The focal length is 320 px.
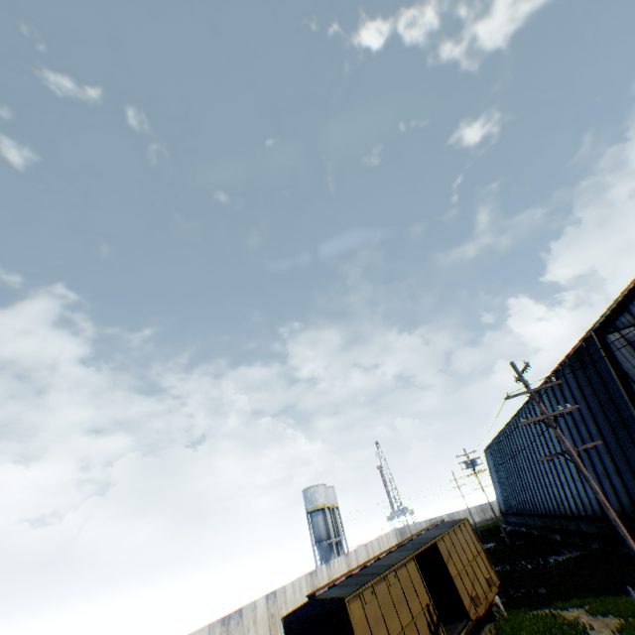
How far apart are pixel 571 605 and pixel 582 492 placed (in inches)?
462

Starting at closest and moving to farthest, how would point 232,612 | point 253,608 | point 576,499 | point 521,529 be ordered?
1. point 232,612
2. point 253,608
3. point 576,499
4. point 521,529

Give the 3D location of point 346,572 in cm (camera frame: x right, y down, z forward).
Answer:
(118, 1034, 1285)

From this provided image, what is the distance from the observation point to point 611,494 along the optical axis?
20062 mm

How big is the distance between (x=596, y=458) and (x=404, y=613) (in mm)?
17966

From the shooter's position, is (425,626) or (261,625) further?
(261,625)

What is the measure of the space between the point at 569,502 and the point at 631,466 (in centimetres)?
1167

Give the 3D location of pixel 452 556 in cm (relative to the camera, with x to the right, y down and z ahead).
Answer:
(690, 1217, 1619)

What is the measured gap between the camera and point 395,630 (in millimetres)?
11102

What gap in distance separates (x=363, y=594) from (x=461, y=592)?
23.8ft

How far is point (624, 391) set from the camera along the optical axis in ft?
57.7

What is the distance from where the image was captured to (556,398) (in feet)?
83.7

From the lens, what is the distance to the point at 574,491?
82.0ft

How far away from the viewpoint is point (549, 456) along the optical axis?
40.9ft

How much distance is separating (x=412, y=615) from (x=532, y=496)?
3192 cm

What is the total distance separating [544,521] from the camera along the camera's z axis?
33375mm

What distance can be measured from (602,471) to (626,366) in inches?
303

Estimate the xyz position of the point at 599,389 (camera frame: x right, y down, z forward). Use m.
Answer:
(17.28, 4.40, 19.44)

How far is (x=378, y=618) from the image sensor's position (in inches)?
430

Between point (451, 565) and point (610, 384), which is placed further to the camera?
point (610, 384)

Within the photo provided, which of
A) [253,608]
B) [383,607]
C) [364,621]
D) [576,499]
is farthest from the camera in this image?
[576,499]

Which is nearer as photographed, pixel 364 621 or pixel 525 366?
pixel 364 621

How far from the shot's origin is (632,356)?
60.0 ft
